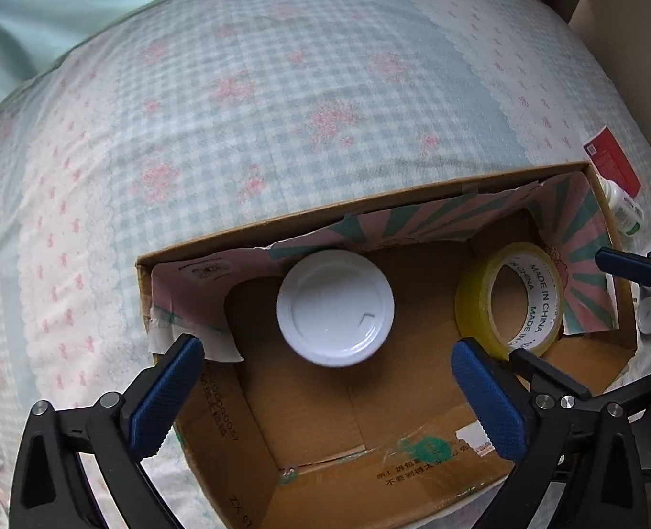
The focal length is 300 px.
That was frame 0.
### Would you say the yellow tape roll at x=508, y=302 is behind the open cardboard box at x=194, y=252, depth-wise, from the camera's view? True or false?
true

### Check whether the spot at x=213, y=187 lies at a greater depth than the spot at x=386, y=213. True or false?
true

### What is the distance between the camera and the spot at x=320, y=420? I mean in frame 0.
About 198 millimeters from the camera.

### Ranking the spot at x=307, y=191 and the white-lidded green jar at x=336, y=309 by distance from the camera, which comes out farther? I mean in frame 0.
The spot at x=307, y=191.

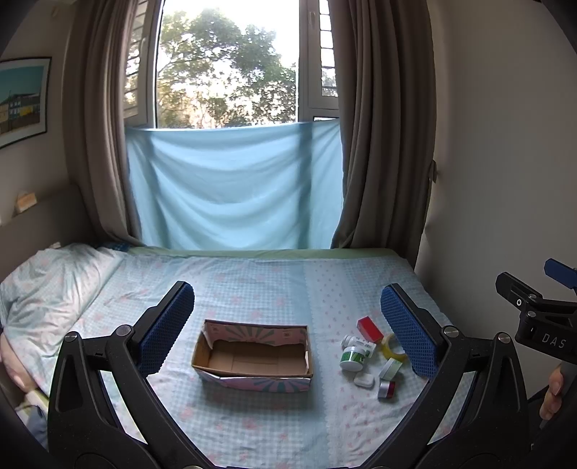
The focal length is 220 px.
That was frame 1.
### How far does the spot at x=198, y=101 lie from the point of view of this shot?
I'd say 1020 millimeters.

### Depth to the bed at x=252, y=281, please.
About 884 millimeters from the camera.

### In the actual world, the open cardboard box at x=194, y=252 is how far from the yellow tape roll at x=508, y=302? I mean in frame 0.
Just about 242 millimeters.

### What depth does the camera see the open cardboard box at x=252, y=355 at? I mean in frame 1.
That's 576 millimeters.

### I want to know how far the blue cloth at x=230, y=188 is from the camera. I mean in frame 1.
Roughly 1183 millimeters from the viewpoint.

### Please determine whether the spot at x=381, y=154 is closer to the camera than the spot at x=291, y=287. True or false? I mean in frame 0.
false

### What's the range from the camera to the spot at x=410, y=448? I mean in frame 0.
About 167 millimeters from the camera.

